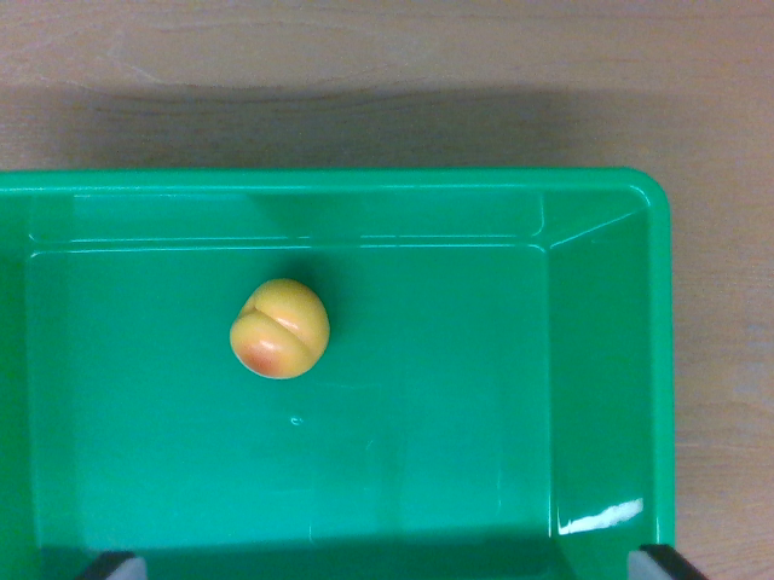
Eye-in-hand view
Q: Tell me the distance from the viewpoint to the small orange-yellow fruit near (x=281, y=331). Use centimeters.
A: Looks like 44.3 cm.
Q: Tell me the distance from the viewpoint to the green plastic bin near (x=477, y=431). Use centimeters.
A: Looks like 50.2 cm.
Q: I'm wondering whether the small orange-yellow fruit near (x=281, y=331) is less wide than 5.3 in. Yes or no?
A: Yes.
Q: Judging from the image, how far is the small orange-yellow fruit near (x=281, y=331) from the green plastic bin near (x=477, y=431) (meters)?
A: About 0.155 m.
